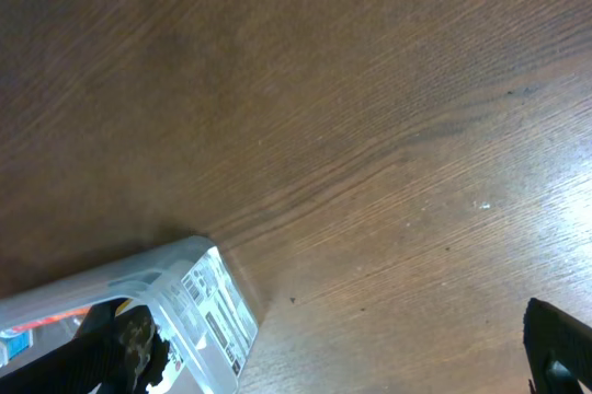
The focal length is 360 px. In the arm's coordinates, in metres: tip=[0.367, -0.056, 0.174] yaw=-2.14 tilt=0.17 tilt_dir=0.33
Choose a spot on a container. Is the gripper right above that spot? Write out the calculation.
Container: at (173, 278)
Going straight down, the gripper lands at: (360, 165)
Offset right in the image ≈ -0.119 m
Offset up in the image ≈ -0.066 m
Image right, in the arm's axes = (cos(yaw), sin(yaw)) = (cos(-2.14), sin(-2.14)) = (-0.539, -0.842)
Image up, in the arm's axes = (-sin(yaw), cos(yaw)) = (0.842, -0.539)
Move = offset right × image right + offset up × image up = -0.119 × (-0.539, -0.842) + (-0.066) × (0.842, -0.539) = (0.009, 0.136) m
Target = tip + move = (0.367, -0.056) + (0.009, 0.136) = (0.376, 0.080) m
Length of the move = √(0.009² + 0.136²) = 0.136 m
Lined up (within 0.02 m)? 0.136 ≥ 0.02, so no
